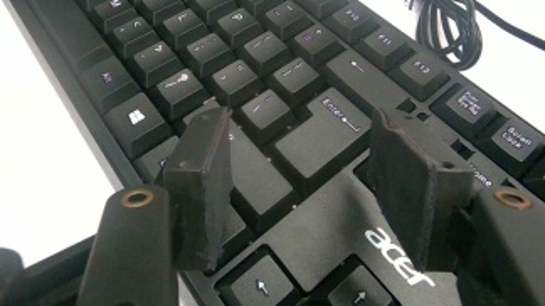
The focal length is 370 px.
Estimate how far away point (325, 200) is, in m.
0.118
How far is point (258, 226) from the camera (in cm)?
11.3
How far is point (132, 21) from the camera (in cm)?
15.8
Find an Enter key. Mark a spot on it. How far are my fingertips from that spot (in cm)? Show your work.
Where the fingertips would meet: at (297, 136), depth ≈ 11.2 cm
Enter key: at (325, 143), depth ≈ 12.5 cm
Forward = object depth - fingertip depth = 12.5 - 11.2 = 1.3 cm
Right of the fingertips ≈ 1.1 cm
Down from the fingertips ≈ 0.3 cm
Total distance = √(forward² + right² + down²) = √(1.3² + 1.1² + 0.3²) = 1.7 cm
